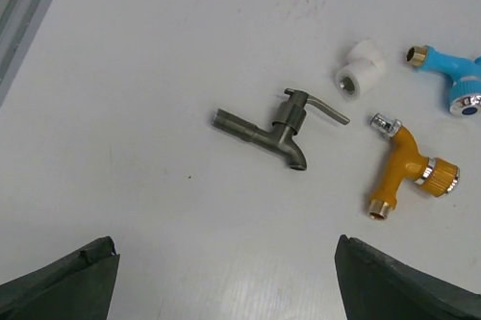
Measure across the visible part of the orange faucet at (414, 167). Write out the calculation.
True size ≈ 7.1 cm
Edges: (385, 166), (458, 169)
Size in the image = √((458 - 385)² + (169 - 166)²) = 73 px
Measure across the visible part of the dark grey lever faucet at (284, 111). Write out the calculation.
True size ≈ 6.9 cm
Edges: (265, 148), (296, 90)
Size in the image = √((296 - 265)² + (148 - 90)²) = 66 px
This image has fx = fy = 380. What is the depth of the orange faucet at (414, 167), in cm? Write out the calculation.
Distance = focal length · true size / size in the image = 380 · 7.1 / 73 = 37.0 cm
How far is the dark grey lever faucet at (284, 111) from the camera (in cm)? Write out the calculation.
Distance = focal length · true size / size in the image = 380 · 6.9 / 66 = 39.7 cm
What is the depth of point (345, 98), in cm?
42.0
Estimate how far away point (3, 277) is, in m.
0.333
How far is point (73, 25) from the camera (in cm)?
39.3
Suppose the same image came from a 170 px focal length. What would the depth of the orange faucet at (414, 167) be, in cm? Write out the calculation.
Distance = focal length · true size / size in the image = 170 · 7.1 / 73 = 16.5 cm
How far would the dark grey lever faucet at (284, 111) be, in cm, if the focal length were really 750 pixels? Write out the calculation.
Distance = focal length · true size / size in the image = 750 · 6.9 / 66 = 78.4 cm
